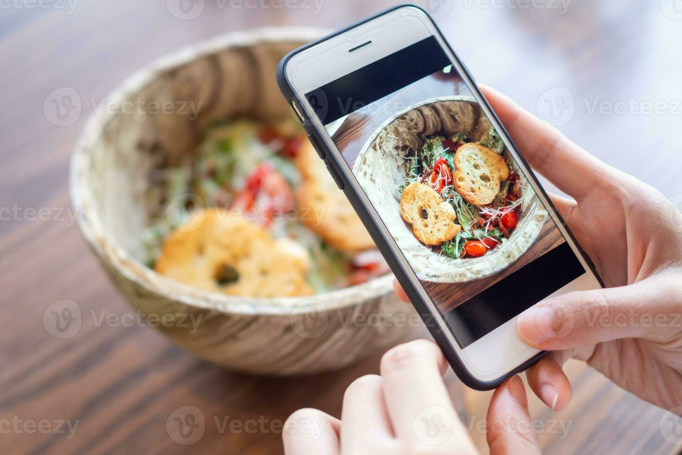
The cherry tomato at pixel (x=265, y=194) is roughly 29 mm across.
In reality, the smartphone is 65 mm wide.
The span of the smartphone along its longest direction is 149 mm.
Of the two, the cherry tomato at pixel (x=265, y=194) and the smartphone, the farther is the cherry tomato.
